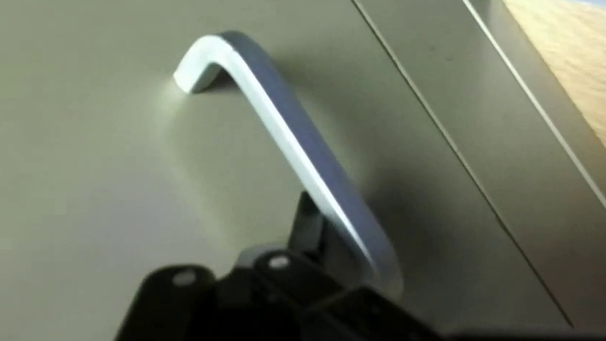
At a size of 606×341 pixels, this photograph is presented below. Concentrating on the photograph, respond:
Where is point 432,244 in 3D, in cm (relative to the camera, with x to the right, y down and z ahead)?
(4.9, 2.8, 20.0)

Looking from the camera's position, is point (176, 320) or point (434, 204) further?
point (434, 204)

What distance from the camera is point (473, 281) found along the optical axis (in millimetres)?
202

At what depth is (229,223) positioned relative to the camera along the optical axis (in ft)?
0.529

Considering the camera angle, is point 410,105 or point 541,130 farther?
point 541,130

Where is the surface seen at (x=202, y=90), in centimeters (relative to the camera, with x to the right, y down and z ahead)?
(-3.2, -2.6, 17.7)

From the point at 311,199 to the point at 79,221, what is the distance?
0.059m

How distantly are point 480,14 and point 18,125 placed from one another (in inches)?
9.65

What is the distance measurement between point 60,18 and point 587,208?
249mm

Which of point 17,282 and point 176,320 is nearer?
point 176,320

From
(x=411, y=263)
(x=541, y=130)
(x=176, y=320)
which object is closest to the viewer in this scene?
(x=176, y=320)

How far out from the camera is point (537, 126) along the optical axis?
277 millimetres

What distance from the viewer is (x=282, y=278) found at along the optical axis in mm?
116

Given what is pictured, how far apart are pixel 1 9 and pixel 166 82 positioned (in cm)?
4.6

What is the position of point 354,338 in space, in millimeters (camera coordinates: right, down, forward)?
(9, 28, 89)

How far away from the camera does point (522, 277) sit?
218 mm

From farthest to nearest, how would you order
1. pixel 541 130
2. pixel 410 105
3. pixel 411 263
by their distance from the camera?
pixel 541 130
pixel 410 105
pixel 411 263

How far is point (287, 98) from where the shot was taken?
0.148 m

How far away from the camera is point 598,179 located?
0.282 meters

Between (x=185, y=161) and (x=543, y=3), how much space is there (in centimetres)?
24.7

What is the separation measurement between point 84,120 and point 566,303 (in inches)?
7.89

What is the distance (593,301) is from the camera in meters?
0.233

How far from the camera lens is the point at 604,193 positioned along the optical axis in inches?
10.98
